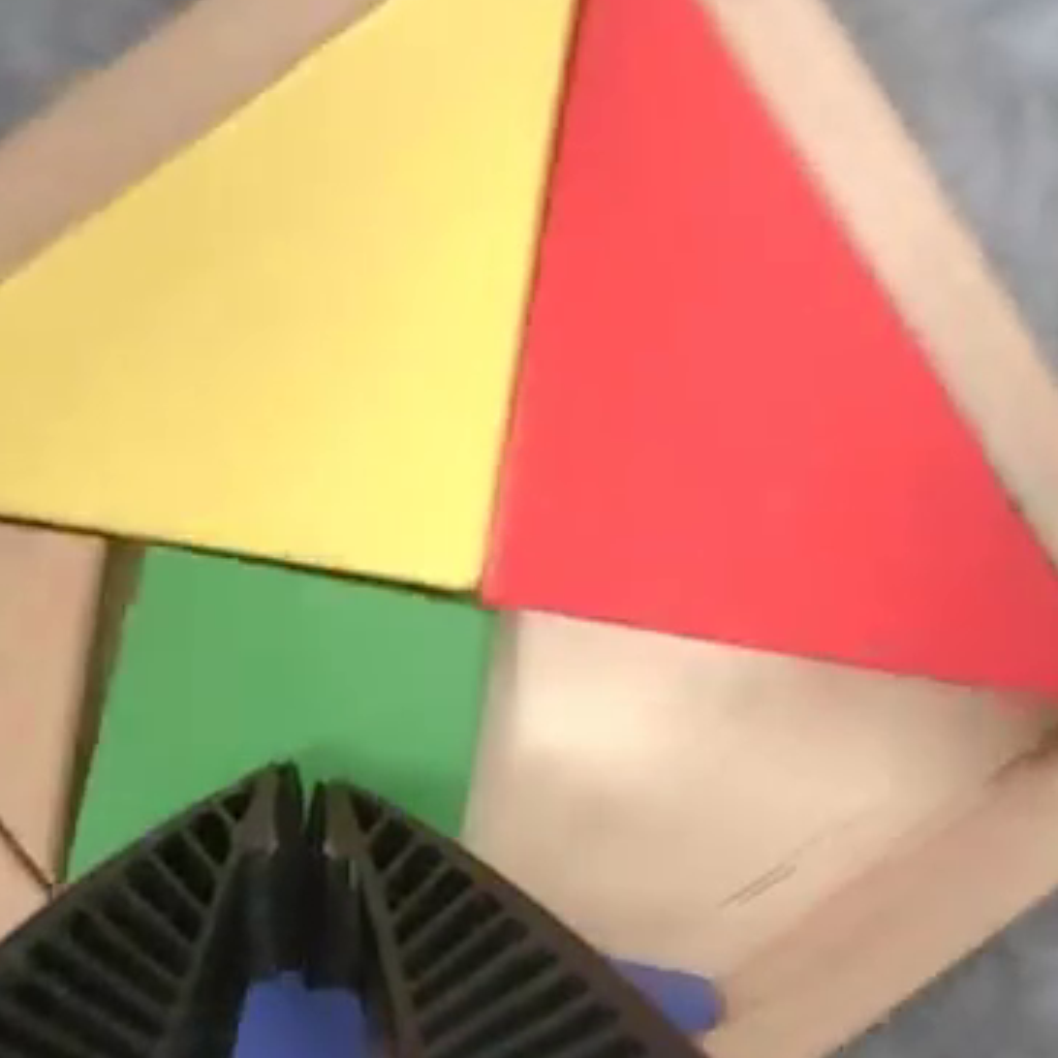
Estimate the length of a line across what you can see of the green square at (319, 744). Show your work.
Physical size: about 3.7 cm
Edges: (105, 707), (469, 771)
Size in pixels = sqrt((469 - 105)^2 + (771 - 707)^2) = 370 px
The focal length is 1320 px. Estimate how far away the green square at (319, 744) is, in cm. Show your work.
Depth = focal length * physical size / size in pixels = 1320 * 3.7 / 370 = 13.2 cm
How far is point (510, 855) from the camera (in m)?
0.143
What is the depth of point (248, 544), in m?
0.129
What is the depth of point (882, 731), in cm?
14.4
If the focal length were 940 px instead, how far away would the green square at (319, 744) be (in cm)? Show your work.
Depth = focal length * physical size / size in pixels = 940 * 3.7 / 370 = 9.4 cm
